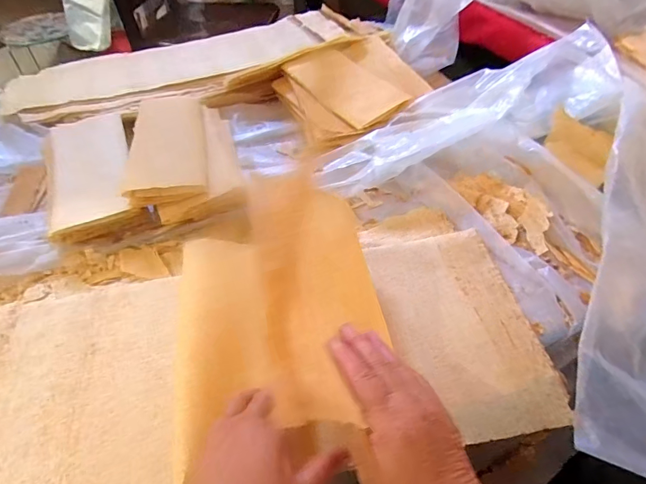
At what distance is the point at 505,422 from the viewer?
1.392 feet

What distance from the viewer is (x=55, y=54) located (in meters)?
1.840

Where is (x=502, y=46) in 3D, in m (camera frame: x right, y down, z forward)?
(0.380, -0.415, 0.879)

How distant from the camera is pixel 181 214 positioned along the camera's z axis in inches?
22.65

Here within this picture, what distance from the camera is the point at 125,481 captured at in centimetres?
38.8

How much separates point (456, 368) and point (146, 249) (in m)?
0.434

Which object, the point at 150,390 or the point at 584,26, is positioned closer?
the point at 150,390

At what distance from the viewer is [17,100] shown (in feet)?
2.703

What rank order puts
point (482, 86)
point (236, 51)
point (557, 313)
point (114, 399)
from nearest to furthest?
1. point (114, 399)
2. point (557, 313)
3. point (482, 86)
4. point (236, 51)

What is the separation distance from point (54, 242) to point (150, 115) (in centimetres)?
27.0

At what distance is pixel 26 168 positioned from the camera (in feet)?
2.344

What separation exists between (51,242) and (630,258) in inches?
28.48

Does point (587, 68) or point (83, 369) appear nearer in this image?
point (83, 369)

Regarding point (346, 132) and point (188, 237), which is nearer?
point (188, 237)

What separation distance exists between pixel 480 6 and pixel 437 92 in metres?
0.360

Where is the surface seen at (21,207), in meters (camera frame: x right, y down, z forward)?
(-0.483, -0.055, 0.662)

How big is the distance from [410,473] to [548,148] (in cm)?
49.6

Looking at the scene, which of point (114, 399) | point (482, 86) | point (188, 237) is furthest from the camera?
point (482, 86)

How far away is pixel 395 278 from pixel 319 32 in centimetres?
76.2

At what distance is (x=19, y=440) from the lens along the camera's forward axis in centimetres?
40.7

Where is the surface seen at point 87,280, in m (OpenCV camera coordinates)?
(-0.315, 0.052, 0.554)

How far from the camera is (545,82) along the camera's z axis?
2.097 feet

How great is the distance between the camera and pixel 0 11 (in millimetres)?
1964
